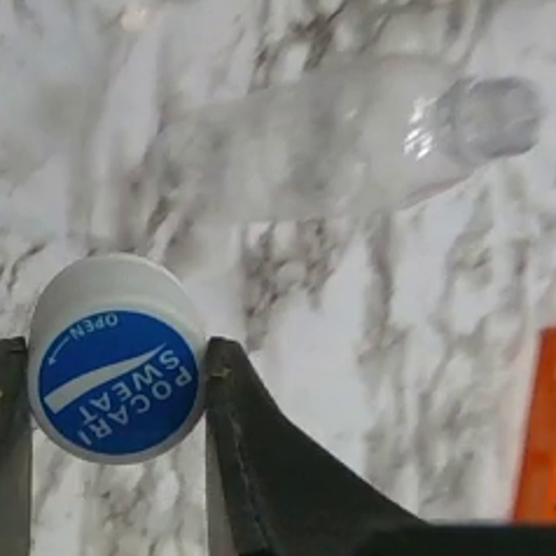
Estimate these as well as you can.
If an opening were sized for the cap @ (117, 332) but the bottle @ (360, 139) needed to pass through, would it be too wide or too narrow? too narrow
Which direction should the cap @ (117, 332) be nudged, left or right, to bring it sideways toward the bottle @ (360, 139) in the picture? right
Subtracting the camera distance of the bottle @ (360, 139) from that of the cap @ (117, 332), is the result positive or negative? negative
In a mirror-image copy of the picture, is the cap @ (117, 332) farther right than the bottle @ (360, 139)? yes
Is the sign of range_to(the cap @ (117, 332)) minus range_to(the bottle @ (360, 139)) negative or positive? negative
